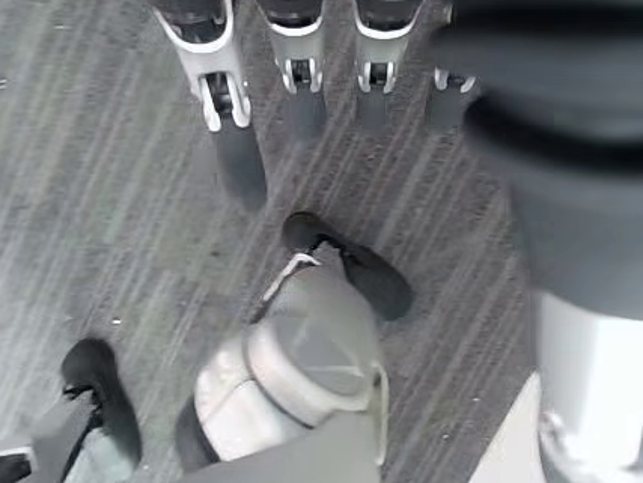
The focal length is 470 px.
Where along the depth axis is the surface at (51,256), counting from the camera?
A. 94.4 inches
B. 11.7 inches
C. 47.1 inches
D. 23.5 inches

D

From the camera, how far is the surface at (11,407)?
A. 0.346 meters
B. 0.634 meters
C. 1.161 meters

B

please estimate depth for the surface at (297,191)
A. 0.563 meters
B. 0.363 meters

A

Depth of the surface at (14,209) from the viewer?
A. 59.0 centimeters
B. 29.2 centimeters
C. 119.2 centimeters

A

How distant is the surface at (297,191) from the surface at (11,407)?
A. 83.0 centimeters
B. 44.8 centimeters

B

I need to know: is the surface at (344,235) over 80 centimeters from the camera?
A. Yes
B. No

B

